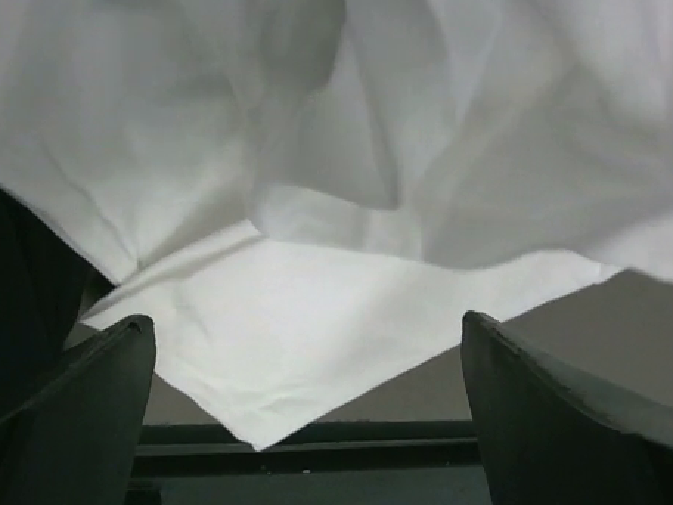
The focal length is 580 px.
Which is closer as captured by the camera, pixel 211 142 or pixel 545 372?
pixel 545 372

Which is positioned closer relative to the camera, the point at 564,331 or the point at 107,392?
the point at 107,392

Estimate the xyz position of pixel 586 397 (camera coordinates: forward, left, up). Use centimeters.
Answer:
(9.2, -3.9, -2.3)

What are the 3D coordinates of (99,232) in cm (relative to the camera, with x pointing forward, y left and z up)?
(18.5, 7.8, 0.7)

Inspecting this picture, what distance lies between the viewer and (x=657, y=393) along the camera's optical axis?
1.204ft

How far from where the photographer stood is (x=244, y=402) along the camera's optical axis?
25.8 centimetres

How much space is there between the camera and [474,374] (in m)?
0.139

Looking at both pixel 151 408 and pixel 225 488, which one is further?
pixel 225 488

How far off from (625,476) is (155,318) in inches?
6.96

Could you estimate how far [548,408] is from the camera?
96 millimetres

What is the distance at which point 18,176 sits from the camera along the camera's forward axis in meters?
0.155

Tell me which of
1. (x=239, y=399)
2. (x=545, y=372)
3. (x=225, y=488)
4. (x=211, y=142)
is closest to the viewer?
(x=545, y=372)

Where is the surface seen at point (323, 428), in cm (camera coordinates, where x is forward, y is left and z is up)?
(30.6, 0.7, -9.4)

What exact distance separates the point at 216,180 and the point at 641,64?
0.125 metres

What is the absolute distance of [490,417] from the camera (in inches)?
5.00

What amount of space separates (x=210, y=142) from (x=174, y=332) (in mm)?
82

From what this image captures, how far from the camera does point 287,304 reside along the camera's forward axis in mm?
231

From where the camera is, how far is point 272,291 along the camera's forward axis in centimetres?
22.3

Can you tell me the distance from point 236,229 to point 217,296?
0.110ft

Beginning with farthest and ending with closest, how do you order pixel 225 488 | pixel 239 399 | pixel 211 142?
pixel 225 488, pixel 239 399, pixel 211 142

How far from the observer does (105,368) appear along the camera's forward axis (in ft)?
0.366

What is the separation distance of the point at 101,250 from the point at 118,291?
0.021 meters

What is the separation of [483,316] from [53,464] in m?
0.098
